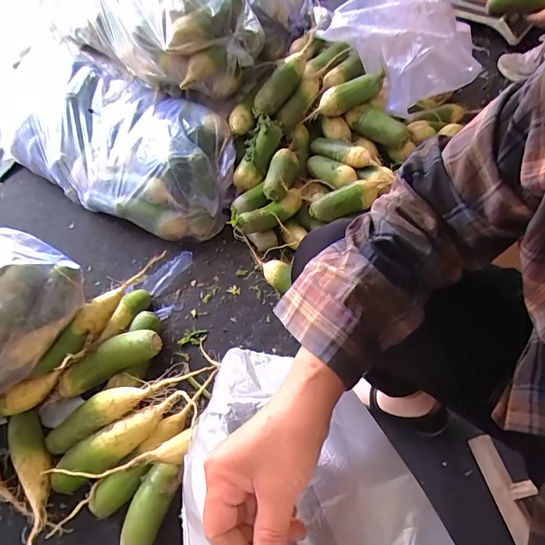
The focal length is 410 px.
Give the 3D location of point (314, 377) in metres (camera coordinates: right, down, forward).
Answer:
(0.031, 0.075, 0.294)

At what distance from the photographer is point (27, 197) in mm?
1190

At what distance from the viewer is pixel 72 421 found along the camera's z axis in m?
0.696

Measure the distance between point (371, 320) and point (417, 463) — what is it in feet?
1.571

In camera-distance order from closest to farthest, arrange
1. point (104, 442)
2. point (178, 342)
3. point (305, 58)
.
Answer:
point (104, 442), point (178, 342), point (305, 58)

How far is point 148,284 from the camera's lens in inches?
36.08

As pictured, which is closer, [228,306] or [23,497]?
[23,497]

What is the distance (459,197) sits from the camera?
0.302m

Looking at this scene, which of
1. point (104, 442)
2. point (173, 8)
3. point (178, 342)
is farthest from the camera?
point (173, 8)

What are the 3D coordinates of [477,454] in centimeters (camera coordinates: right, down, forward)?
(33.2, 29.5, 65.0)

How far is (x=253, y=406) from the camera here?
1.321 feet

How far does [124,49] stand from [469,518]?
49.26 inches

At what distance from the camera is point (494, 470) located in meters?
0.628

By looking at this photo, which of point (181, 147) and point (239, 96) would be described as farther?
point (239, 96)

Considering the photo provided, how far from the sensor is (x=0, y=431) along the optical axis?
0.784m

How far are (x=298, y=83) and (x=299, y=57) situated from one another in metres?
0.072

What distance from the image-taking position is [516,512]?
1.945 feet

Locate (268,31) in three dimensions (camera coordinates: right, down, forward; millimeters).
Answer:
(-10, -631, 1074)

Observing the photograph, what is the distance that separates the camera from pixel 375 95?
1001 mm

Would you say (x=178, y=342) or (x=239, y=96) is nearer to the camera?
(x=178, y=342)

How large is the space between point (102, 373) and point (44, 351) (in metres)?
0.098

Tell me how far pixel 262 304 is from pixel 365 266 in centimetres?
56.3

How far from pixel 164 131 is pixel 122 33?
0.294 m
